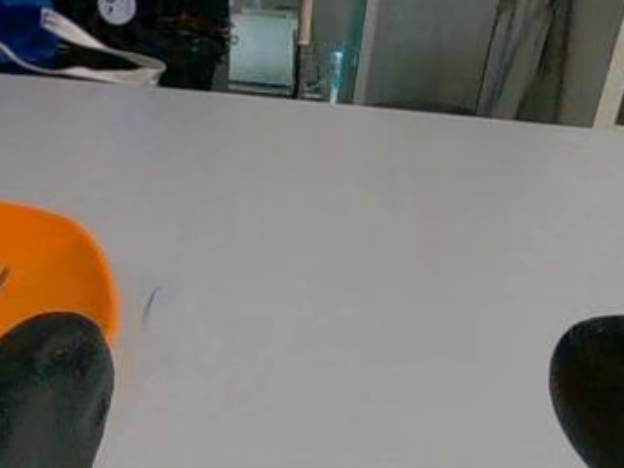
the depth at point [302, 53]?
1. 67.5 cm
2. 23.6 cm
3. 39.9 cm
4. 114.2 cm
4
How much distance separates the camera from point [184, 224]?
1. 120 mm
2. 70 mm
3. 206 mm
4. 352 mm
4
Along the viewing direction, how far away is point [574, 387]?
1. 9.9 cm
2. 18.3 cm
1
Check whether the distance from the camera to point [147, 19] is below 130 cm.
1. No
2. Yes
2
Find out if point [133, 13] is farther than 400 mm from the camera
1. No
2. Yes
2
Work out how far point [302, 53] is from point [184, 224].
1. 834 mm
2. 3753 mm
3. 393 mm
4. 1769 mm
1
